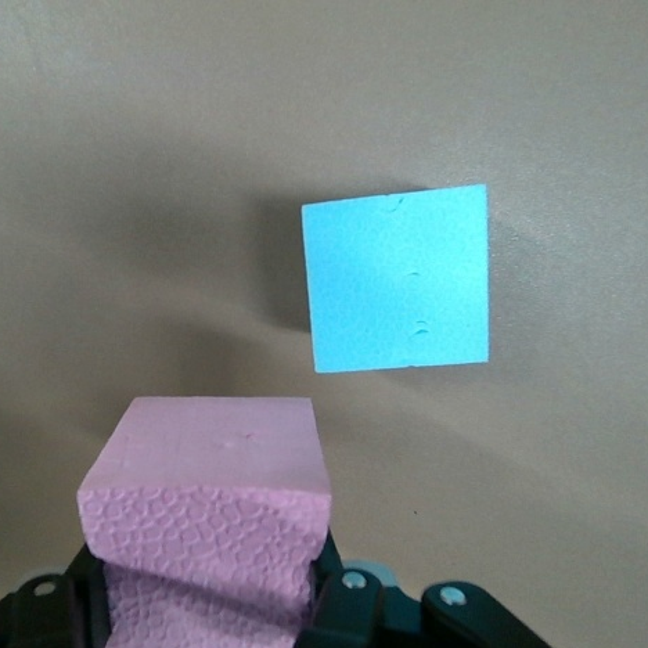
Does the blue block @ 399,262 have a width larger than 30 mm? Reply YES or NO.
YES
